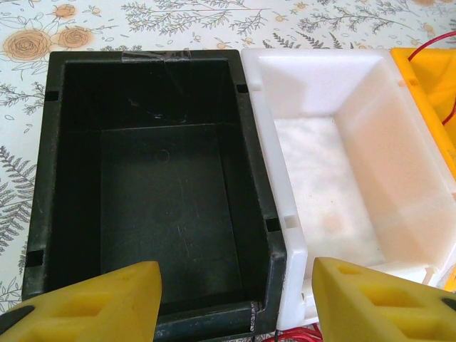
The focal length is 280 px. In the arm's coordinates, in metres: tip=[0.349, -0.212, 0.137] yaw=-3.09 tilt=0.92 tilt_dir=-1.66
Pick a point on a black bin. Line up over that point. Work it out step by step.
Black bin: at (39, 178)
Going straight down, the gripper lands at: (206, 290)
Error right in the picture ~ -0.091 m
Error up in the picture ~ 0.048 m
Picture right, in the arm's axes = (cos(yaw), sin(yaw)) = (cos(-3.09), sin(-3.09)) = (-0.999, -0.052)
Picture up, in the arm's axes = (-sin(yaw), cos(yaw)) = (0.052, -0.999)
Move = error right * picture right + error up * picture up = -0.091 * (-0.999, -0.052) + 0.048 * (0.052, -0.999) = (0.093, -0.043) m
Goal = tip + move = (0.349, -0.212) + (0.093, -0.043) = (0.442, -0.255) m
Length of the move = sqrt(0.093**2 + (-0.043)**2) = 0.102 m
Lined up before the move (within 0.02 m)? 0.102 >= 0.02, so no
